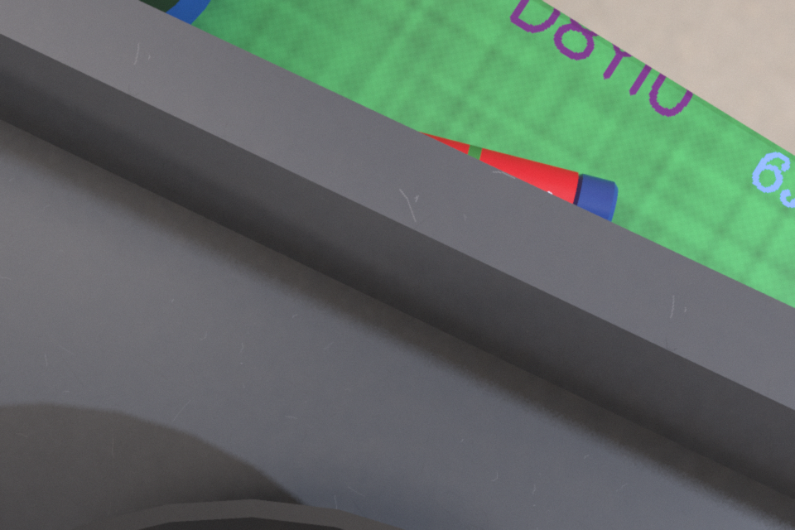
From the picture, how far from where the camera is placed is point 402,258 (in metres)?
0.165

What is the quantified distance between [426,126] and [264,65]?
4.89 inches

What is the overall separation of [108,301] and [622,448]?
0.117 metres

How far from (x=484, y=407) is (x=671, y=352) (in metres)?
0.117

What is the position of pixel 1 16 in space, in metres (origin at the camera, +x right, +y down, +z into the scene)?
(-0.048, -0.030, 0.138)

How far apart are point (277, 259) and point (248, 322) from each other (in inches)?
0.60

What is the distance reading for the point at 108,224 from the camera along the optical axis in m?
0.253

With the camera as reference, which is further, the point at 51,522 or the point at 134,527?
the point at 51,522

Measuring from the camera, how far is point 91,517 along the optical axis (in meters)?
0.245

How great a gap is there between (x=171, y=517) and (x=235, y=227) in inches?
2.75

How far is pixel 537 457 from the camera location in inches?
9.70

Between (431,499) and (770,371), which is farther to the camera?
(431,499)

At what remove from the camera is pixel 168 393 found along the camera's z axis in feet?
0.814

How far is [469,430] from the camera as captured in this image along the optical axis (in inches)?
9.73

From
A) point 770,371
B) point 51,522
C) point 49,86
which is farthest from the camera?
point 51,522

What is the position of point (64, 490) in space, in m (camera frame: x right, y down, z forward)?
(-0.072, 0.049, 0.245)

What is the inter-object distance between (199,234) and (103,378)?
3.7 centimetres

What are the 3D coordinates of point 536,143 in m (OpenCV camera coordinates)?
(0.031, -0.028, 0.258)

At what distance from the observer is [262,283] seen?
25.1cm

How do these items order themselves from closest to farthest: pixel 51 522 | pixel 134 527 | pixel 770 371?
pixel 770 371
pixel 134 527
pixel 51 522

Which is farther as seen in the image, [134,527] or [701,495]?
[701,495]

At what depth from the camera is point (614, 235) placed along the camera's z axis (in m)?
0.134

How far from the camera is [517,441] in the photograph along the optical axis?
24.7 cm
